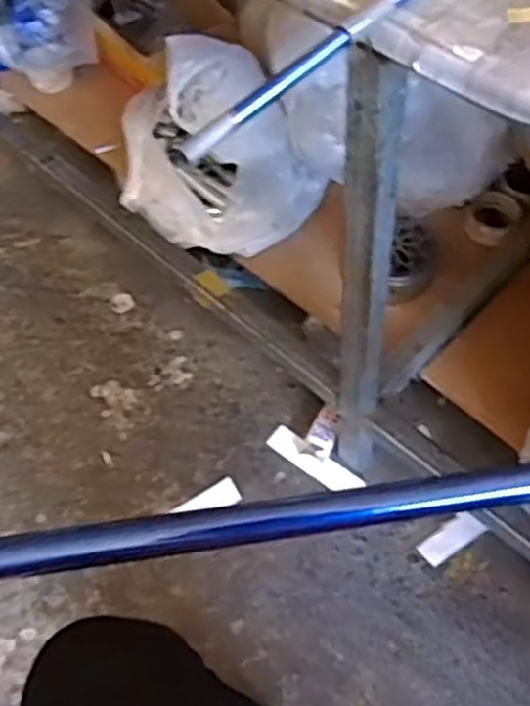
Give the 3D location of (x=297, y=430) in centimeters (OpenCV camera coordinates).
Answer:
(5.1, 11.8, 121.4)

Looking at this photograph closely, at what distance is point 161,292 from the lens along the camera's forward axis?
4.528ft

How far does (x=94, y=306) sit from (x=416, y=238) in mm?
578

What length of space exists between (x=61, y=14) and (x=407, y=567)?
105.3 centimetres

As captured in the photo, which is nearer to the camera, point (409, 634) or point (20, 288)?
point (409, 634)

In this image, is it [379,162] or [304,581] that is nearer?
[379,162]

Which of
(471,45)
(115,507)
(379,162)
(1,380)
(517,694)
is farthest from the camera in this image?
(1,380)

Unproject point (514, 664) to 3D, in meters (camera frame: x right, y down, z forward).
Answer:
(0.325, 0.403, 1.032)

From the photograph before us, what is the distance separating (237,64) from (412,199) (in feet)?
1.119

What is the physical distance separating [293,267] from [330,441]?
10.84 inches

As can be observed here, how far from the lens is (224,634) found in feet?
3.565

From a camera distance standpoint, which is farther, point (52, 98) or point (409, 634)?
point (52, 98)

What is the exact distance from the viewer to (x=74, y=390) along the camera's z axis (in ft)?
4.236

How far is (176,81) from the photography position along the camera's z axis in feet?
3.820

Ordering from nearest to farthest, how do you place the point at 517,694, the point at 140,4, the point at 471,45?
the point at 471,45 < the point at 517,694 < the point at 140,4

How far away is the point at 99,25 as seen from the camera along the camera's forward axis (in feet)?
4.380

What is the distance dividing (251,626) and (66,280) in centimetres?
69.2

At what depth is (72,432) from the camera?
49.18 inches

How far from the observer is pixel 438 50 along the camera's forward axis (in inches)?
19.12

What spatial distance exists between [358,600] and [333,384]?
0.301 metres

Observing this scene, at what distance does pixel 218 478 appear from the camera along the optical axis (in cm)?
118.8

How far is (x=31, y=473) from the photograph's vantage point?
121.6cm

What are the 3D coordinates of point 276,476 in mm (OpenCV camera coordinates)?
(18, 184, 1188)
